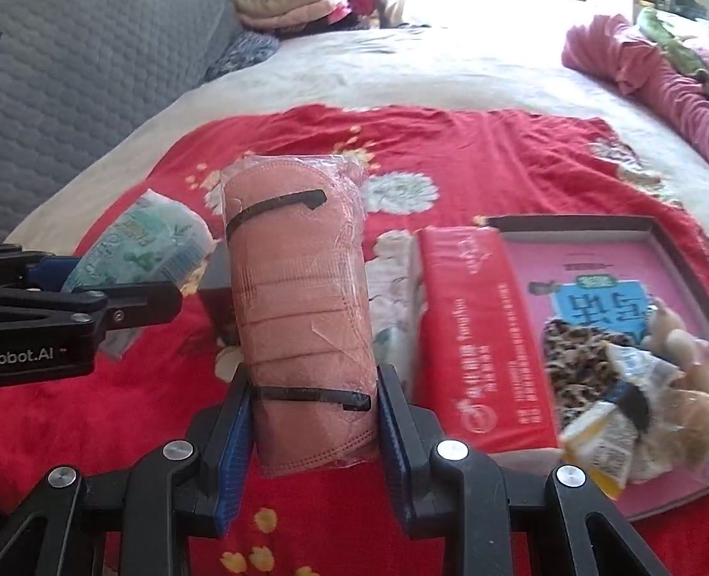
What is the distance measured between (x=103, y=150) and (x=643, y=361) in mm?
1066

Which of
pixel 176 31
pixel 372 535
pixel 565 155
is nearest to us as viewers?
pixel 372 535

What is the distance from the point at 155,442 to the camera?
26.8 cm

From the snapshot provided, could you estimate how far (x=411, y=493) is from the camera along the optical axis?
69 millimetres

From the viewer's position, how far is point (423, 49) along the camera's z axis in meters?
1.172

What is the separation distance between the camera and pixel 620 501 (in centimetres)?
19.5

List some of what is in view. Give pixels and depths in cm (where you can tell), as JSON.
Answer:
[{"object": "pink mask roll", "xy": [302, 307], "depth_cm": 10.4}, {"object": "open box", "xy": [666, 243]}]

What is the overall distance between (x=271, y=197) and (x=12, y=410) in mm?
392

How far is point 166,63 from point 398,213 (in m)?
1.068

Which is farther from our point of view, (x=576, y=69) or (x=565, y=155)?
(x=576, y=69)

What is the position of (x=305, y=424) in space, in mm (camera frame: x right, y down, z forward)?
(-12, 35, 97)

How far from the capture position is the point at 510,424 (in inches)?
7.11

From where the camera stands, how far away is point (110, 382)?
0.315m

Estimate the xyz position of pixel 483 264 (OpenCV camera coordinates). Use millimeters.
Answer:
(89, -15, 262)

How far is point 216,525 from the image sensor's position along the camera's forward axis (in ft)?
0.201

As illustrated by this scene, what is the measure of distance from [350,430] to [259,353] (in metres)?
0.032

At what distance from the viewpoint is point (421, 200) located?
48.4 centimetres
